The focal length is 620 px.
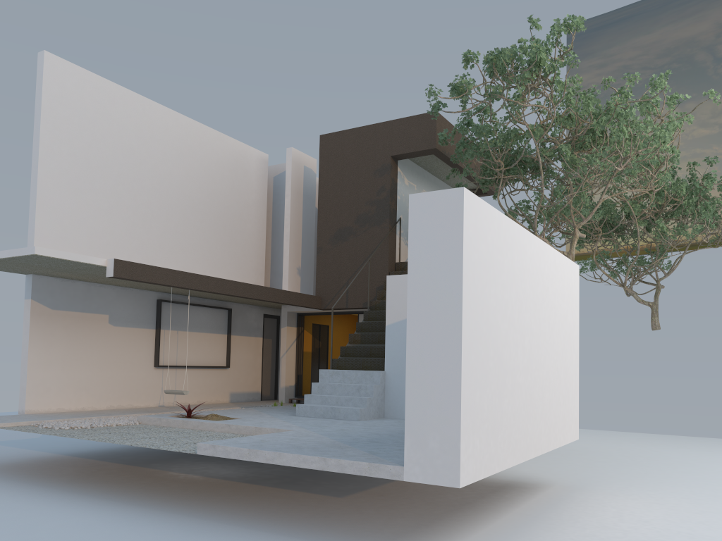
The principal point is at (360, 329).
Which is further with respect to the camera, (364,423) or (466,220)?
(364,423)

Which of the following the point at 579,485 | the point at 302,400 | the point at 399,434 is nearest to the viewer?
the point at 399,434

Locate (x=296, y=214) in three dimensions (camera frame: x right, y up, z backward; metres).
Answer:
(-1.48, 2.64, -14.28)

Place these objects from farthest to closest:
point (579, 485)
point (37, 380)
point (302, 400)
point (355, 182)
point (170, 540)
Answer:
point (302, 400) > point (355, 182) > point (37, 380) > point (579, 485) > point (170, 540)

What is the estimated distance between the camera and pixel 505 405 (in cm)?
574

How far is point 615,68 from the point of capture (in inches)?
864

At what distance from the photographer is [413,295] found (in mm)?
5099

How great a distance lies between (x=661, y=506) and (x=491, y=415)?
3292 mm

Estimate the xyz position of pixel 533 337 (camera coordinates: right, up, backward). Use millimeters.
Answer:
(1817, -82, -6562)

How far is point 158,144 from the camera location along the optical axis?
11.9 m

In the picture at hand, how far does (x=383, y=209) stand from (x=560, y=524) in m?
7.70

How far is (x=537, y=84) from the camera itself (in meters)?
8.74

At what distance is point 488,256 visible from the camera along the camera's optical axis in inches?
213

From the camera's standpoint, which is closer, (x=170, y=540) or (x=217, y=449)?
(x=170, y=540)

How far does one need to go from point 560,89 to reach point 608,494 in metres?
5.86

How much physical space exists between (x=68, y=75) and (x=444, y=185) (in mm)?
8170

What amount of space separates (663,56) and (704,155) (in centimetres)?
386

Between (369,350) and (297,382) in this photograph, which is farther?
(297,382)

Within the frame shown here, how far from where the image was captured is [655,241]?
600 inches

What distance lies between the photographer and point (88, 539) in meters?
5.41

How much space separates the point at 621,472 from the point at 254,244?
8.98m

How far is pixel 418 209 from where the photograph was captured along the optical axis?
5126 mm

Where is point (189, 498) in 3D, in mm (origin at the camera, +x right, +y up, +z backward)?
(-1969, -1941, -7139)
